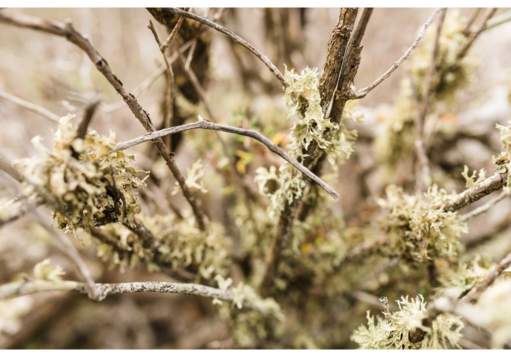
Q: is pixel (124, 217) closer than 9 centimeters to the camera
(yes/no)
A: no
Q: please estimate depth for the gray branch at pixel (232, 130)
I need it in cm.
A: 17.4
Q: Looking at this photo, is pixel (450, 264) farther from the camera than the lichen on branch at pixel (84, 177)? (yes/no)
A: yes
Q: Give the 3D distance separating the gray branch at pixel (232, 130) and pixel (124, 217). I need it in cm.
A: 7.3
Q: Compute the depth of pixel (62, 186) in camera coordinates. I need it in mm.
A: 148
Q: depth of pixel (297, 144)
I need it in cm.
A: 19.1
